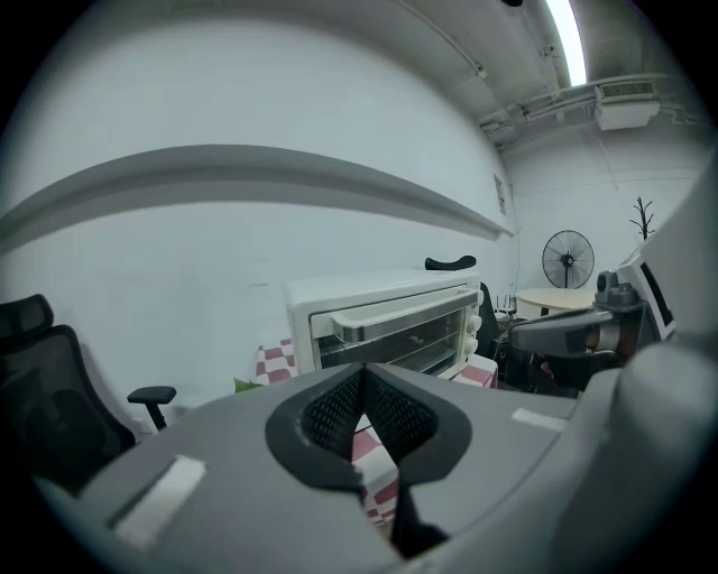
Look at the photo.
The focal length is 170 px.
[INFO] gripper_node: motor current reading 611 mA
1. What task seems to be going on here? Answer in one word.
Manipulation
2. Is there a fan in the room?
Yes, a round fan stands near the far wall.
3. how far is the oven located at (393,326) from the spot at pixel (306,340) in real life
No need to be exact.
They're about 0.10 metres apart.
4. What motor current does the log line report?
611 mA
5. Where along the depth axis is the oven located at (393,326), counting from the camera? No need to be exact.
It's roughly 0.20 metres from the lens.
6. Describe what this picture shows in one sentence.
A wide-angle view past a gripper with dark jaws shows a white toaster oven on a checked cloth, in a white-walled room with office chairs and a fan.
